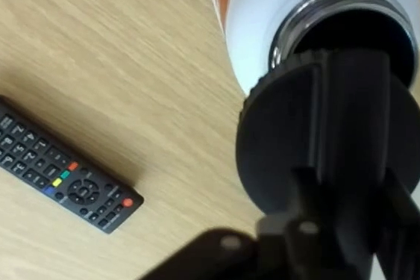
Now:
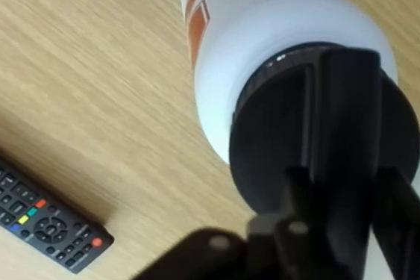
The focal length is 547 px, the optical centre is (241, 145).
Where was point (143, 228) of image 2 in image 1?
[171, 189]
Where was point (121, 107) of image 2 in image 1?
[146, 70]
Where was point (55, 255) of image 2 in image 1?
[88, 216]
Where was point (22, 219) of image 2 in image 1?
[56, 182]
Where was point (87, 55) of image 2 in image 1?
[111, 19]
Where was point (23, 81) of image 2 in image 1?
[50, 47]
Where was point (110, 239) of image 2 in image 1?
[140, 199]
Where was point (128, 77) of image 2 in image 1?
[152, 40]
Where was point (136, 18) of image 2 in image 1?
out of view
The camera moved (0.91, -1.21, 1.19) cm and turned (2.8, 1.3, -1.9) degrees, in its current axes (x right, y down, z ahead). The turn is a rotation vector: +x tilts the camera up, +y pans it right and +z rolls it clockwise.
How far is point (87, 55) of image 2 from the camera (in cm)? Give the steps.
Same point in image 1: (111, 19)
Lens distortion: small
Corrected for the turn = (111, 19) rotated by (-2.8, -1.3, 1.9) degrees = (103, 42)
Disparity in x = 103 − 87 = 16 px
Pixels from centre = 103 − 241 = -138 px
Depth = (focal length × move right − pixels from centre × move ahead) / disparity = (547 × 0.91 − (-138) × 1.19) / 16 = (497.77 − (-164.22)) / 16 = 661.99 / 16 = 41.4 cm
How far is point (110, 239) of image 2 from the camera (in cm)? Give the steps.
Same point in image 1: (140, 199)
Lens distortion: small
Corrected for the turn = (140, 199) rotated by (-2.8, -1.3, 1.9) degrees = (124, 223)
Disparity in y = 223 − 239 = -16 px
Pixels from centre = 223 − 145 = 78 px
Depth = (focal length × move down − pixels from centre × move ahead) / disparity = (547 × (-1.21) − 78 × 1.19) / (-16) = (-661.87 − 92.82) / (-16) = -754.69 / (-16) = 47.2 cm
